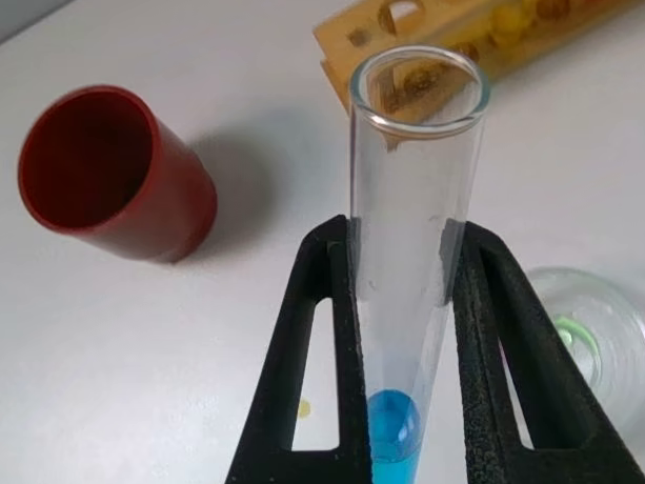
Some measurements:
1. is the spot at column 185, row 270 closer than 80 cm to the camera
[A] No
[B] Yes
B
2. Determine whether the spot at column 548, row 210 is positioned at a distance of less than 20 cm from the camera.
[A] No
[B] Yes
A
3. Estimate the distance that separates the spot at column 581, row 256 and the spot at column 67, row 143.
[A] 15 cm
[B] 29 cm
[C] 56 cm
B
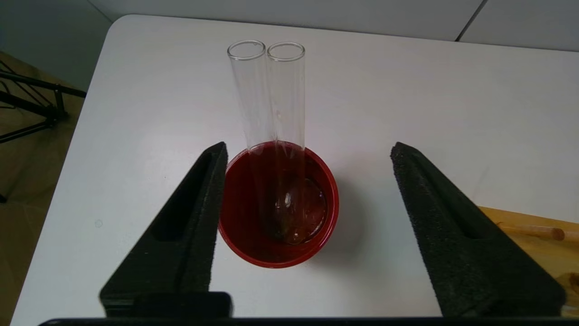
4. is the spot at column 27, row 80 closer than 40 cm to the camera
[A] No
[B] Yes
A
5. Determine whether the spot at column 257, row 27 is positioned at a distance of less than 62 cm from the camera.
[A] Yes
[B] No
A
6. Estimate the distance that separates the spot at column 552, row 48 and the spot at column 380, row 246.
[A] 52 cm
[B] 113 cm
[C] 245 cm
[D] 24 cm
D
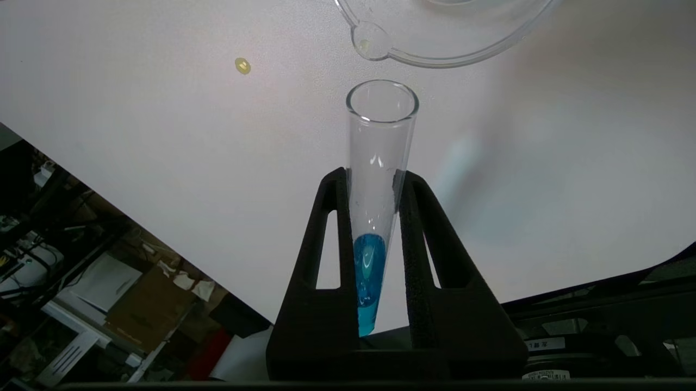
7. is the spot at column 526, row 317 closer than 40 cm to the camera
[A] No
[B] Yes
B
8. Determine whether the spot at column 501, row 195 is positioned at a distance of less than 10 cm from the camera.
[A] Yes
[B] No
B
9. Estimate the distance that separates the spot at column 526, row 317 and the spot at column 304, row 147.
[A] 233 cm
[B] 107 cm
[C] 49 cm
[D] 22 cm
D
